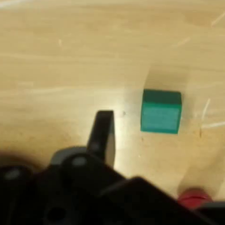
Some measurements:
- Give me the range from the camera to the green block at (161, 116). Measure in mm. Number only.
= 340
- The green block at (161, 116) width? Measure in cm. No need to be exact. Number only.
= 4
